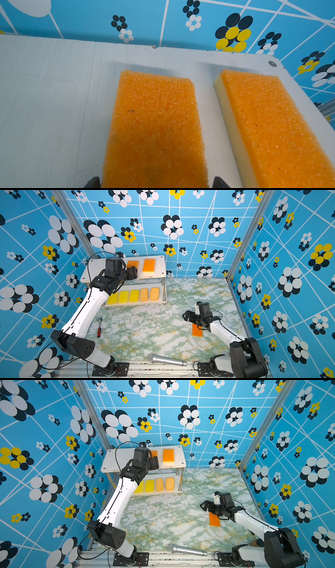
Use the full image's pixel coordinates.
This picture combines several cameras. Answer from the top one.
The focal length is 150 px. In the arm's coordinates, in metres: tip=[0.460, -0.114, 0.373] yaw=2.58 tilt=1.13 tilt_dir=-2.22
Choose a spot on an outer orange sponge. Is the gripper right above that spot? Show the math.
Outer orange sponge: pixel (273, 137)
Where the gripper would land: (154, 184)
Offset right in the image ≈ 0.097 m
Offset up in the image ≈ 0.033 m
Image right, in the arm's axes = (cos(yaw), sin(yaw)) = (cos(2.58), sin(2.58)) = (-0.846, 0.533)
Image up, in the arm's axes = (-sin(yaw), cos(yaw)) = (-0.533, -0.846)
Move = offset right × image right + offset up × image up = 0.097 × (-0.846, 0.533) + 0.033 × (-0.533, -0.846) = (-0.100, 0.024) m
New position = tip + move = (0.460, -0.114) + (-0.100, 0.024) = (0.360, -0.090) m
Distance to move = √((-0.100)² + 0.024²) = 0.103 m
Lined up (within 0.02 m)? 0.103 ≥ 0.02, so no
